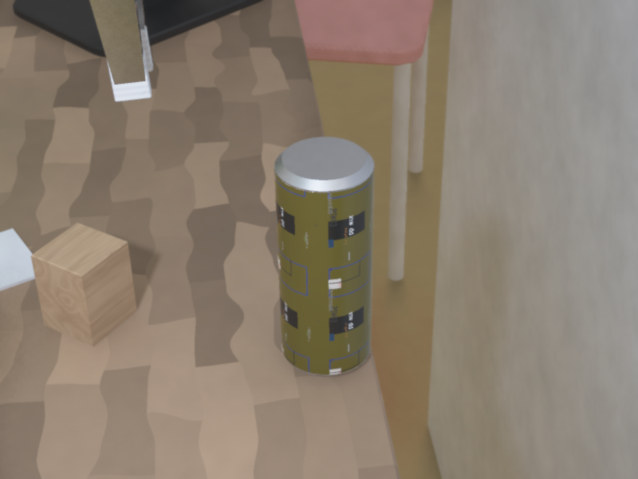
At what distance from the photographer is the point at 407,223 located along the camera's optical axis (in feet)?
7.194

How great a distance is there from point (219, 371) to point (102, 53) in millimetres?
443

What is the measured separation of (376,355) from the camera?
187.2 centimetres

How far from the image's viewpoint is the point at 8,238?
0.768 meters

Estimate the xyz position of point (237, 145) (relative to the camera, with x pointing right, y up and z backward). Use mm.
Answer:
(-64, 73, -873)

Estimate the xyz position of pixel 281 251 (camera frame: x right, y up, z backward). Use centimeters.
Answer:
(-2.1, -0.6, -61.5)

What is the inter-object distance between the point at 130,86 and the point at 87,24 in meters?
0.615

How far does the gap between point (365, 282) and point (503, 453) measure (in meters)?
0.678

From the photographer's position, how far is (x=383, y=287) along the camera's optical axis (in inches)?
79.80

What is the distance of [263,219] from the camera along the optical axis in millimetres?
788

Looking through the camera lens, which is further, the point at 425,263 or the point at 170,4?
the point at 425,263

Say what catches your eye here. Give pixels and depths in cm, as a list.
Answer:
- can (324,254): 59.7 cm

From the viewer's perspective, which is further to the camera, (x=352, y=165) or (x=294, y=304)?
(x=294, y=304)

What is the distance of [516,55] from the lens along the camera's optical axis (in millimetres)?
1072

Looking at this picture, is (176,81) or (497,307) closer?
(176,81)

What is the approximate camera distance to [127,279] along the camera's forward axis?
2.248 feet

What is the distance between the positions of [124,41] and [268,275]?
31.2 centimetres

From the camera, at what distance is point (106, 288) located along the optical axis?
66.9 centimetres
